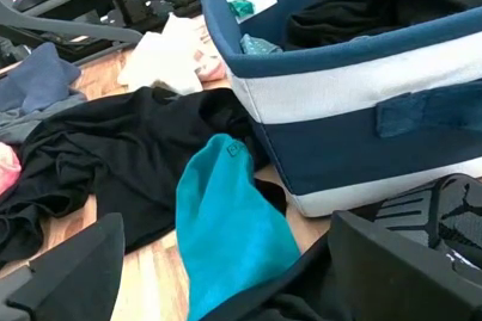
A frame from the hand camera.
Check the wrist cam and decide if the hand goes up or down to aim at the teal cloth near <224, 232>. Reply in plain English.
Judging by the wrist camera, the tool tip reaches alignment with the teal cloth near <224, 232> by moving down.
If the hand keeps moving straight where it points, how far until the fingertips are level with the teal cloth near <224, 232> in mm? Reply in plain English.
The axial distance from the jaws to the teal cloth near <224, 232> is 102 millimeters.
